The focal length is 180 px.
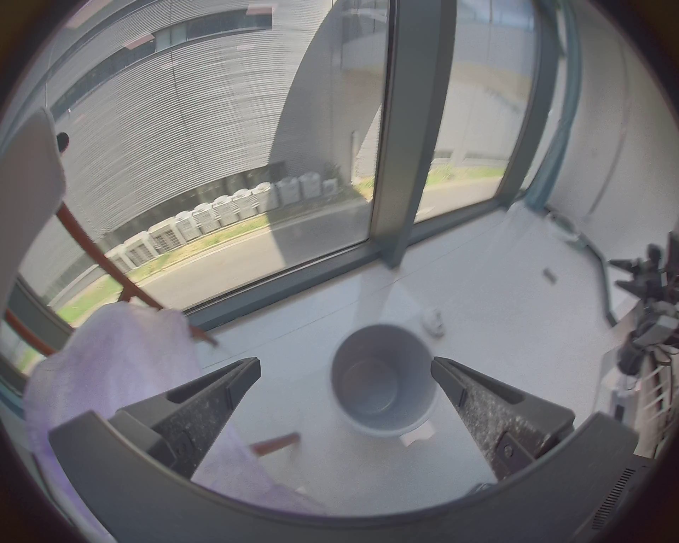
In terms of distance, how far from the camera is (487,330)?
23.11 inches

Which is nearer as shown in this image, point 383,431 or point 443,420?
point 383,431

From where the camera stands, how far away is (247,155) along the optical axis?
0.386m

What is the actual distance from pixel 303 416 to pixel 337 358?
26.3cm

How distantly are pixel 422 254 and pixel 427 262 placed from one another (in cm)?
5.1

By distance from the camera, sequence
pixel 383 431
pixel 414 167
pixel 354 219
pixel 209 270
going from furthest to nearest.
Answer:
pixel 354 219
pixel 209 270
pixel 414 167
pixel 383 431

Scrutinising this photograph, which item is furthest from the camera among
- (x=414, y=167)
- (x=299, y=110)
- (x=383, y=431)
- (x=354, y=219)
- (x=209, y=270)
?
(x=354, y=219)

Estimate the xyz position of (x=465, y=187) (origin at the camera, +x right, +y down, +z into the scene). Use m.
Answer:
(0.803, -0.539, 0.966)

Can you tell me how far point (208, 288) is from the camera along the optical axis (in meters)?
0.595

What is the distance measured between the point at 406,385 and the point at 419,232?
0.719 meters

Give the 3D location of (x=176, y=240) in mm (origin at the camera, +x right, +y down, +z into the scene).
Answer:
(-479, -93, 426)

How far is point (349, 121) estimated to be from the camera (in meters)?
0.433

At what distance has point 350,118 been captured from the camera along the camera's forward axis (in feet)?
1.404

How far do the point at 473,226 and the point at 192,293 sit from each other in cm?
155.8

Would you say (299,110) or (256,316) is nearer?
(299,110)

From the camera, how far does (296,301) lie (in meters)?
0.679

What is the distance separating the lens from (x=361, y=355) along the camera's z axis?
19.45 inches

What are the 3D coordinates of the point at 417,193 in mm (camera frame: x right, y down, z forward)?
(241, -243, 520)

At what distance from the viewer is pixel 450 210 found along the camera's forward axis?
1048 mm

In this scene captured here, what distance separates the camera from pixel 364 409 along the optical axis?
1.456ft

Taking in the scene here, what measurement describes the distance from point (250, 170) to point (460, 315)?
86.2 centimetres

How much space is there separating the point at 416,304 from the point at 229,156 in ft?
2.501

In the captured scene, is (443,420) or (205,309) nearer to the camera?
(443,420)
